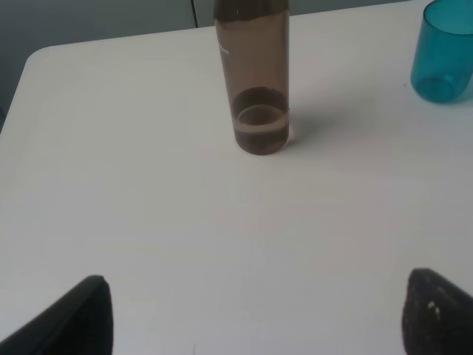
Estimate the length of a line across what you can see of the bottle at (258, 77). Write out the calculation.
Actual size ≈ 6.0 cm
Opposite edges: (225, 77), (288, 77)
Apparent size = 288 - 225 = 63 px
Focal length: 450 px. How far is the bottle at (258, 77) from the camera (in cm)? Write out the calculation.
Depth = focal length × actual size / apparent size = 450 × 6.0 / 63 = 42.9 cm
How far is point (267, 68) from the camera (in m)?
0.399
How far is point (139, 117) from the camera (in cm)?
53.1
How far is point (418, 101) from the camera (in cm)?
51.0
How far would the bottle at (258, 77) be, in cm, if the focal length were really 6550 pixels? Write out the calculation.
Depth = focal length × actual size / apparent size = 6550 × 6.0 / 63 = 623.8 cm
